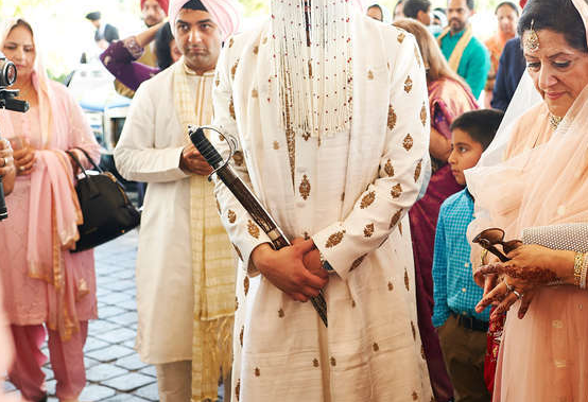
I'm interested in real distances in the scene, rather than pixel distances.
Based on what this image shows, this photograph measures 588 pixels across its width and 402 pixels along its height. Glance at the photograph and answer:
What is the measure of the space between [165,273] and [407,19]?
5.74 feet

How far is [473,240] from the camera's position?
2.09 metres

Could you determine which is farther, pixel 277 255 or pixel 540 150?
pixel 277 255

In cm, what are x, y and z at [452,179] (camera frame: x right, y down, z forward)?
(70, -9, 366)

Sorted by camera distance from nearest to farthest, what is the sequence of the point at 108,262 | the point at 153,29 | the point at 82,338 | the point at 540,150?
the point at 540,150 → the point at 82,338 → the point at 153,29 → the point at 108,262

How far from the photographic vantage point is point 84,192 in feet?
11.0

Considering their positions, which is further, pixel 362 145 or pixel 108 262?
pixel 108 262

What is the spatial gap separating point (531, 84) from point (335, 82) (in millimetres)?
575

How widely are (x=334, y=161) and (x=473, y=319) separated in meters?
0.82

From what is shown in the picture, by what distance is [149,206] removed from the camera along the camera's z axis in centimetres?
324

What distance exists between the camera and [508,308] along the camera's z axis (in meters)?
2.07

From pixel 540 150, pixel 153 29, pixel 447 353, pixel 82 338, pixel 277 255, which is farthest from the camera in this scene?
pixel 153 29

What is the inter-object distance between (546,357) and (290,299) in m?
0.80

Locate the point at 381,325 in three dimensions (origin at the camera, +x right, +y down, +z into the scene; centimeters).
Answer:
(26, 37, 247)

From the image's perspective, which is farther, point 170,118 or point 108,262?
point 108,262

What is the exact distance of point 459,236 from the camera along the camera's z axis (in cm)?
275

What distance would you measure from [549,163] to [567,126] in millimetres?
98

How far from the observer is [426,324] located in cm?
367

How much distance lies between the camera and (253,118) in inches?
97.1

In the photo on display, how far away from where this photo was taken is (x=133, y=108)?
323 centimetres

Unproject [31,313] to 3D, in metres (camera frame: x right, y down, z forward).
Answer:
(-1.00, 0.43, 3.31)

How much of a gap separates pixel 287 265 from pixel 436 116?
1.52 meters

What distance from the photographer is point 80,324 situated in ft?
11.7
